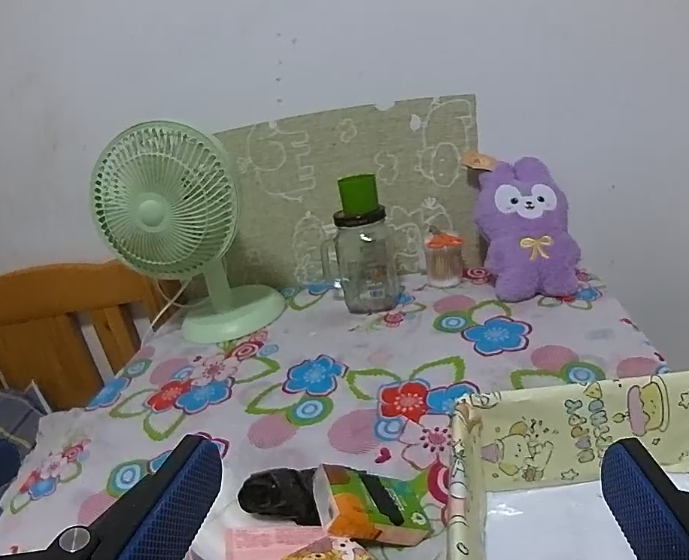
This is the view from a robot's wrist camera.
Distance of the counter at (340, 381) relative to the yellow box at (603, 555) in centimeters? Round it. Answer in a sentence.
The straight-line distance between the yellow box at (603, 555) and the counter at (340, 381) is 33 centimetres.
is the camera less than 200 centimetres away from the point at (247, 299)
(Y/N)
Y.
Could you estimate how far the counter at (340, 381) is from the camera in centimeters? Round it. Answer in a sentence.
The counter at (340, 381) lies at roughly 50 centimetres from the camera.
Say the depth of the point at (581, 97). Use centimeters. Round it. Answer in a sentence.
The estimated depth of the point at (581, 97) from the camera is 62 centimetres.
